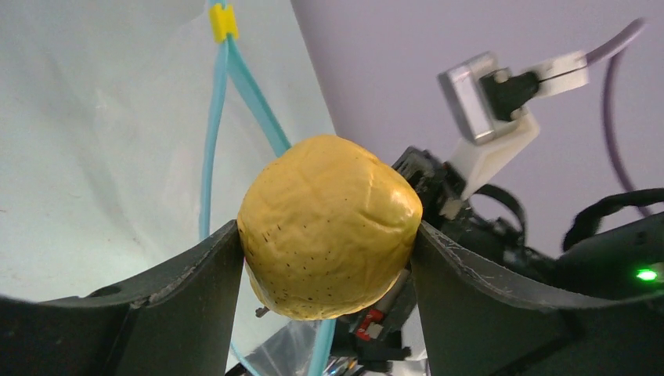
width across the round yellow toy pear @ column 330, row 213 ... 64 mm
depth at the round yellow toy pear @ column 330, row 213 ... 112 mm
